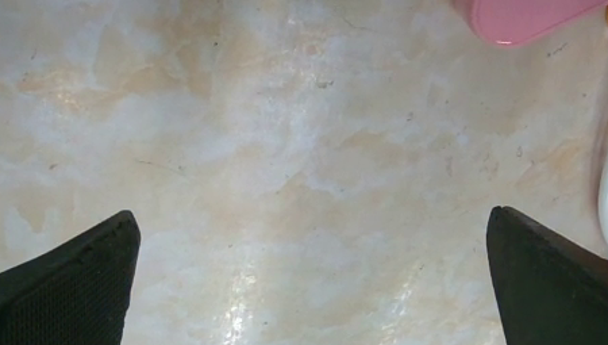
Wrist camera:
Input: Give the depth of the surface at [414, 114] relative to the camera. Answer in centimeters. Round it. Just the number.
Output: 25
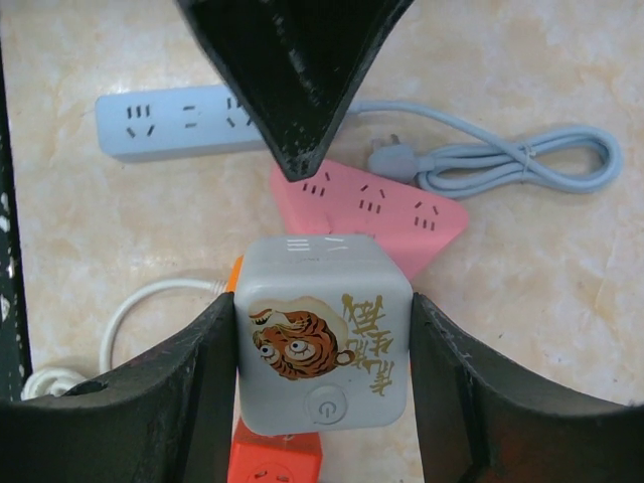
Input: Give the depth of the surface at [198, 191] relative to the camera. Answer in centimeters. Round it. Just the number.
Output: 34
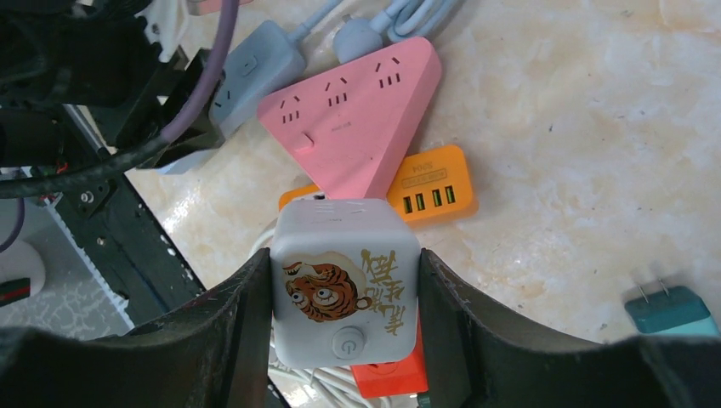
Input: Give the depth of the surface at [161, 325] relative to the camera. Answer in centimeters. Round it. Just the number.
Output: 8
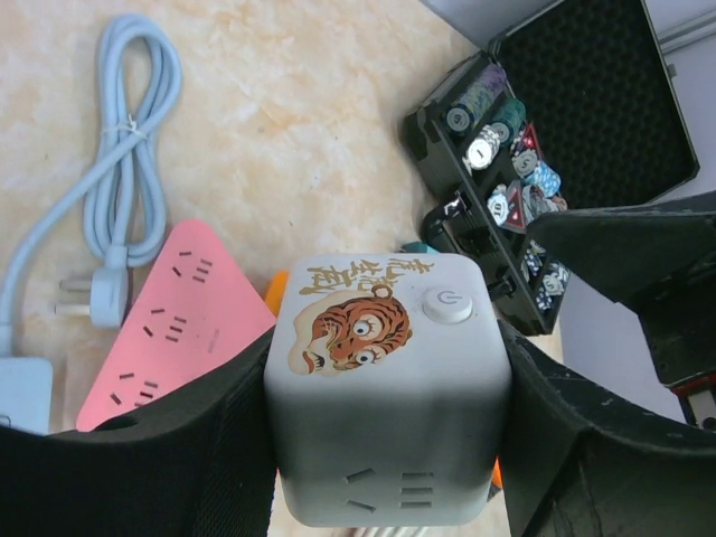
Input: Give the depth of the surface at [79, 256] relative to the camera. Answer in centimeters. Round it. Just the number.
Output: 31
